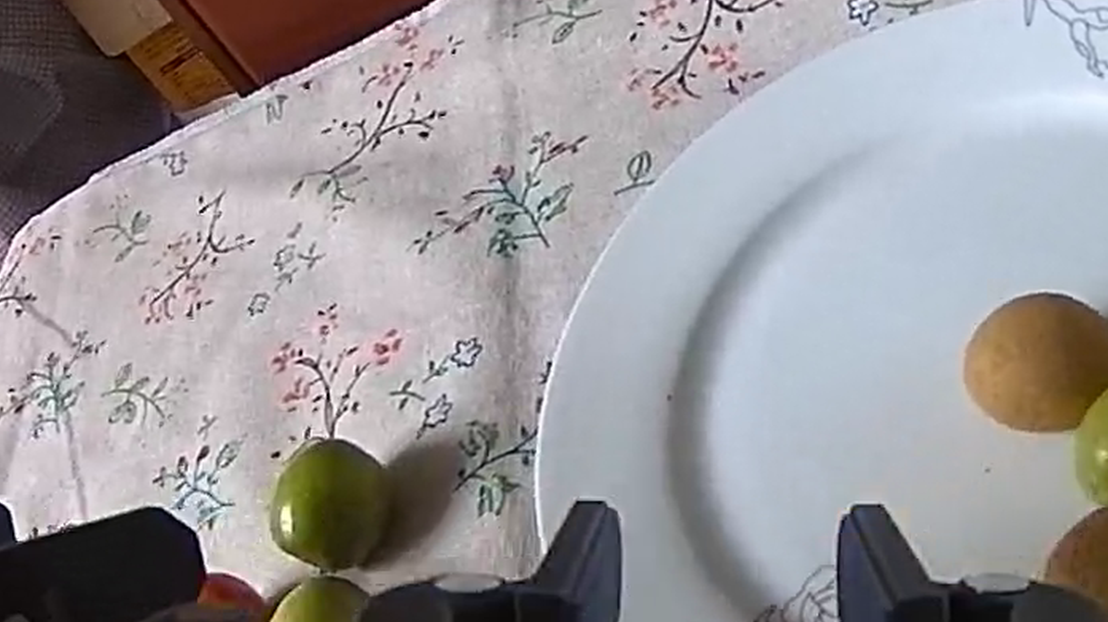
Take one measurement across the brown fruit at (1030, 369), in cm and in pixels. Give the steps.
Actual size: about 2.8 cm
Edge pixels: (990, 415), (1089, 306)
Apparent size = sqrt((1089 - 990)^2 + (415 - 306)^2) = 147 px
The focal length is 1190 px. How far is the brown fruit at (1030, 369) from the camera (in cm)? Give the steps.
Depth = focal length * actual size / apparent size = 1190 * 2.8 / 147 = 22.7 cm
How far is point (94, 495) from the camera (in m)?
0.342
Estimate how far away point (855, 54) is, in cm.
30.1
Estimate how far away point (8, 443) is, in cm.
37.7
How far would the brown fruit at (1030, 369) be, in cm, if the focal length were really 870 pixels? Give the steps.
Depth = focal length * actual size / apparent size = 870 * 2.8 / 147 = 16.6 cm
